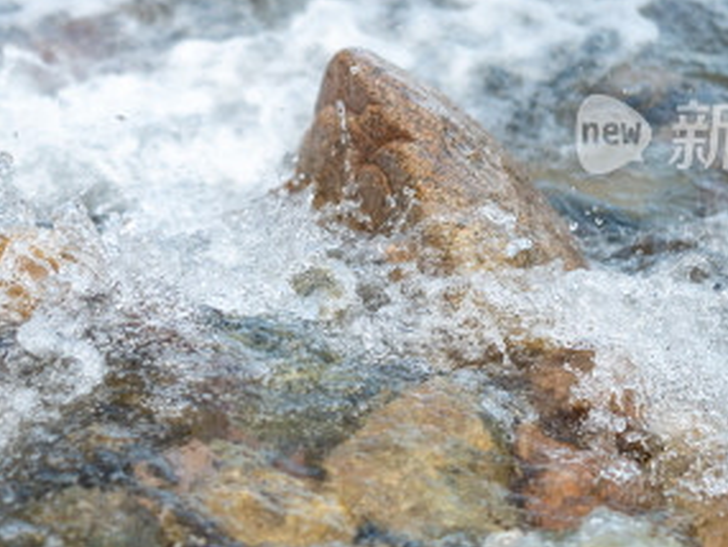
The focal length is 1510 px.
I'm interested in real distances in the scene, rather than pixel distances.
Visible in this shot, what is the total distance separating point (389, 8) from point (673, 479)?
2.07 meters

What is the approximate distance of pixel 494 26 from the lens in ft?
14.2

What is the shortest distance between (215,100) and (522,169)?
0.86m

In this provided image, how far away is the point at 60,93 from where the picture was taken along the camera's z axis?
3.78m

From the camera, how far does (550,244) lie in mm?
3134

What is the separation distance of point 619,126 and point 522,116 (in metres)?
0.24

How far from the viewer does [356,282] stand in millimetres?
3001

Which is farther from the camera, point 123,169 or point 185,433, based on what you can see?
point 123,169

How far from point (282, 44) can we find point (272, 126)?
46cm

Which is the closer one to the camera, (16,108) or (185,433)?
(185,433)

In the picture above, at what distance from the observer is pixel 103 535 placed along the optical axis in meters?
2.28

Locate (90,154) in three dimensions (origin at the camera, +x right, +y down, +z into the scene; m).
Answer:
(-0.65, -0.28, 3.54)

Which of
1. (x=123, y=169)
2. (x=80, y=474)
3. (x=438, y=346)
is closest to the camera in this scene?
(x=80, y=474)

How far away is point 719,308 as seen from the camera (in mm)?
3123

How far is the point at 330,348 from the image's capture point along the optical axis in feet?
9.28

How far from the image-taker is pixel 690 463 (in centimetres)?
269

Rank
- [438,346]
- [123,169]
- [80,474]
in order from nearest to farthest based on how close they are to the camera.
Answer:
[80,474], [438,346], [123,169]

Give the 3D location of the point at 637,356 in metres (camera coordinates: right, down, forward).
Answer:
(0.49, 0.15, 2.89)

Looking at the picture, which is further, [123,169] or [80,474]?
[123,169]

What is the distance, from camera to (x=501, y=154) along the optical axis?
130 inches

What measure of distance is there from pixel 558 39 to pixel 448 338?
1662mm

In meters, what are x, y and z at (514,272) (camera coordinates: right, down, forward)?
(0.28, -0.01, 3.01)

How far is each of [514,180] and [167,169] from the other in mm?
819
